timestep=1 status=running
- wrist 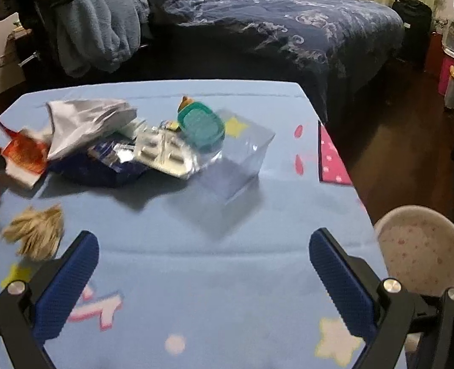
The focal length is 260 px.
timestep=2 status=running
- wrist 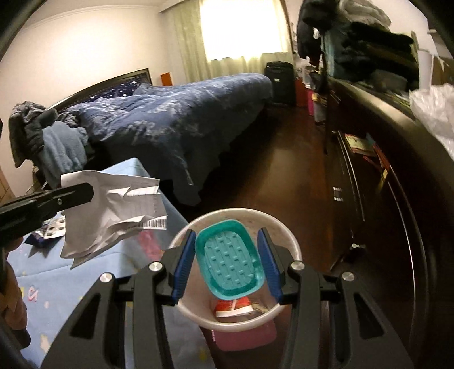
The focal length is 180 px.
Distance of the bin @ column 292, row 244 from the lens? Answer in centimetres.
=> Around 25.2 centimetres.
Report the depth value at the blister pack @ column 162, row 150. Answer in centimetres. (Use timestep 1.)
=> Approximately 25.9 centimetres.
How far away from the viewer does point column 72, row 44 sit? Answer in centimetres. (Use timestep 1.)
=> That's 59.3 centimetres.
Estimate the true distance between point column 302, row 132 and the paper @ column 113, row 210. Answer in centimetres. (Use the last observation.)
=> roughly 179.8 centimetres
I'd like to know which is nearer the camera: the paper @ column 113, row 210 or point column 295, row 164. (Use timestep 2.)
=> The nearer one is the paper @ column 113, row 210.
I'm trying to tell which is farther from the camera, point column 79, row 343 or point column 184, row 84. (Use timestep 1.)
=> My answer is point column 184, row 84.
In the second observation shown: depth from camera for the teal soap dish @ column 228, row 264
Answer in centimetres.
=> Close to 11.1 centimetres.
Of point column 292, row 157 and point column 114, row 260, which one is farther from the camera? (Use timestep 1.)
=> Looks like point column 292, row 157.
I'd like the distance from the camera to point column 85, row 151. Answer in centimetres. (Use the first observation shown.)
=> I'd say 22.8 centimetres.
